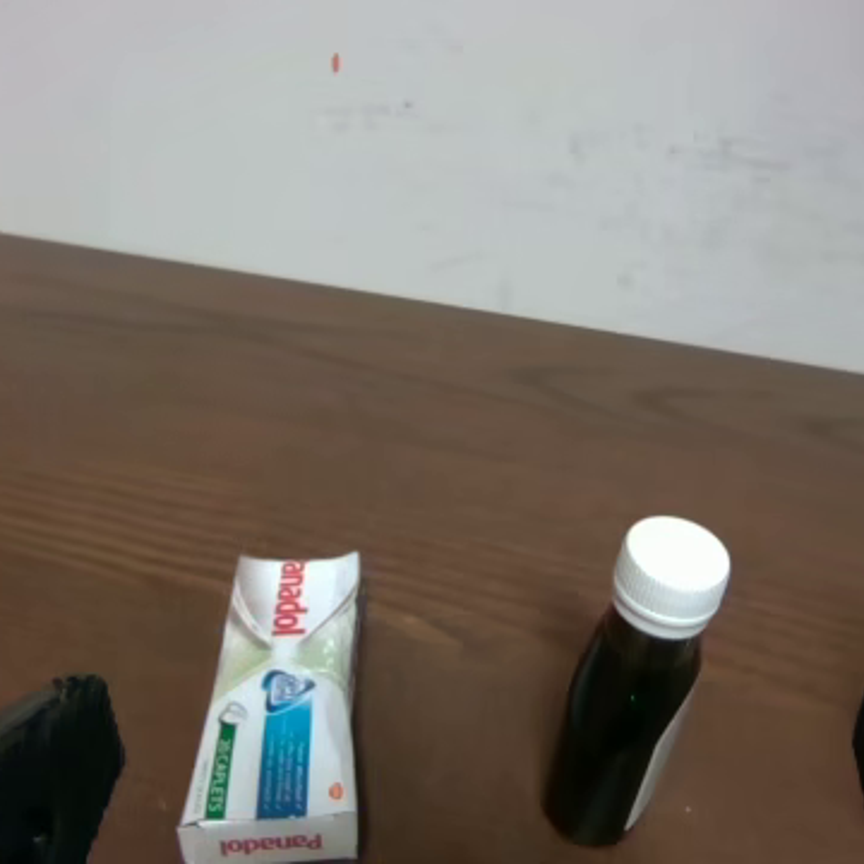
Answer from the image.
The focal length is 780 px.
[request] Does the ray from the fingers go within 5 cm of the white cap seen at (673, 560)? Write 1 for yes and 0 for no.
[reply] 0
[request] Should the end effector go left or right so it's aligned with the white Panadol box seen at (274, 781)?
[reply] Left
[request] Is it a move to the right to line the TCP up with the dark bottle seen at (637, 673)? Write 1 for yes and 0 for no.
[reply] 1
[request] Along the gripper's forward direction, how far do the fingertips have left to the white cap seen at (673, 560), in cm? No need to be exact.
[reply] About 11 cm
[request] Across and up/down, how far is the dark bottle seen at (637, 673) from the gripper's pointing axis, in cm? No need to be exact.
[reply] Right by 5 cm and down by 9 cm
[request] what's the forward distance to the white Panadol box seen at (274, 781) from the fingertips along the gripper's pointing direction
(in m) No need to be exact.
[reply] About 0.09 m
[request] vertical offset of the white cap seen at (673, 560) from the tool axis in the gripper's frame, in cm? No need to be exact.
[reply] Down by 5 cm
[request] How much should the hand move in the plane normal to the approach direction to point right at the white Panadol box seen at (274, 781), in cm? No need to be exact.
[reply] Left by 6 cm and down by 12 cm
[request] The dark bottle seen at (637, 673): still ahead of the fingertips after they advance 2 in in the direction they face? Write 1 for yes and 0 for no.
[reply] 1
